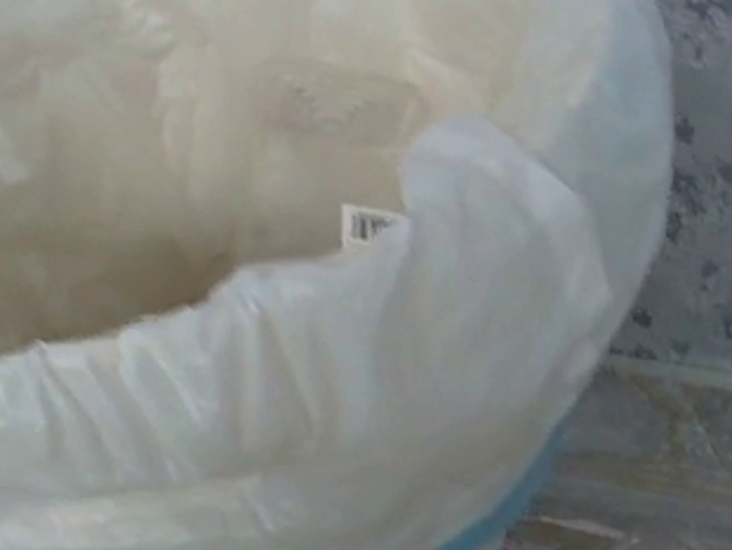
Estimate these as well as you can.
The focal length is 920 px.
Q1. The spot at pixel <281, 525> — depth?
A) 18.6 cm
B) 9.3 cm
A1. A) 18.6 cm

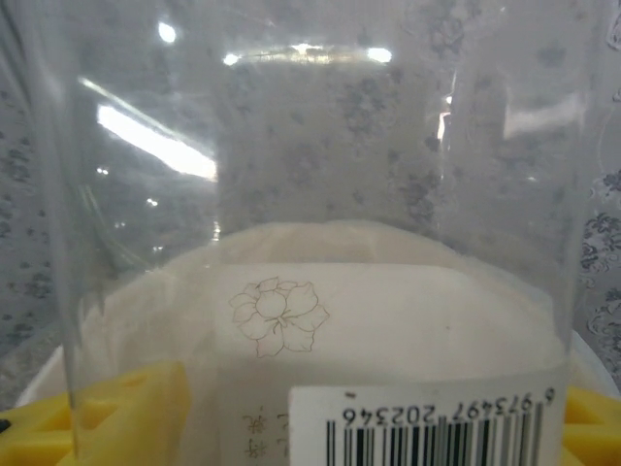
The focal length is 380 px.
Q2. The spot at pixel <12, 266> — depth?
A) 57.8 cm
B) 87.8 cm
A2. A) 57.8 cm

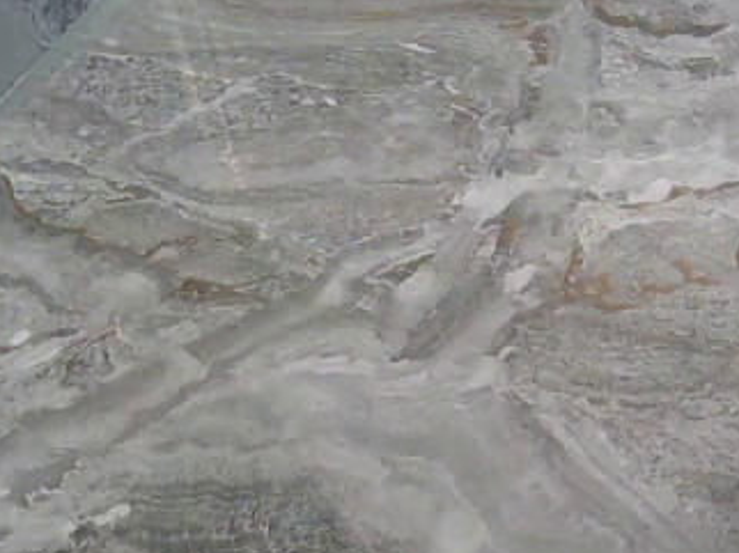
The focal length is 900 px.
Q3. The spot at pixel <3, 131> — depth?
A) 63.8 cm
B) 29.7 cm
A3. B) 29.7 cm

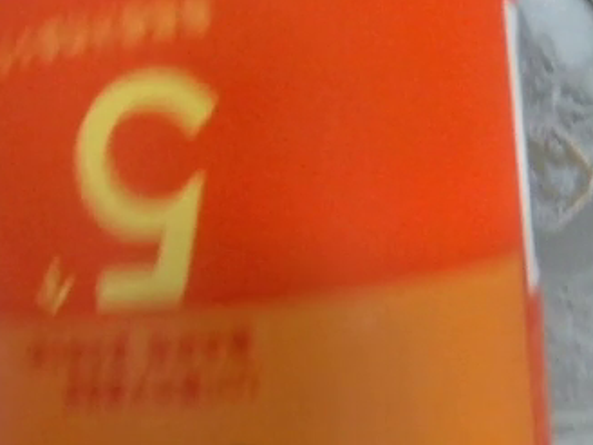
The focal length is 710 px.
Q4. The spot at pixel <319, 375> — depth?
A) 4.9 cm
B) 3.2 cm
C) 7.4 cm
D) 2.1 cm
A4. A) 4.9 cm

